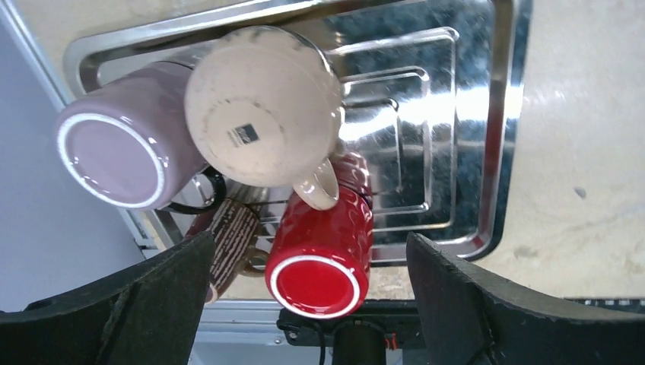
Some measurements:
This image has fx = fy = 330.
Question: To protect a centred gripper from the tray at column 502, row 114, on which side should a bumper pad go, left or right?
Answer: right

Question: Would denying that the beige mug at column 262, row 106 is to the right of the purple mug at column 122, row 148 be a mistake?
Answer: yes

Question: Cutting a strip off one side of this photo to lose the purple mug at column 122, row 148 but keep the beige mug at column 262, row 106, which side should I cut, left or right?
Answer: left

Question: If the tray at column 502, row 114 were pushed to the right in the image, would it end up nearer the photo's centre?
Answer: no

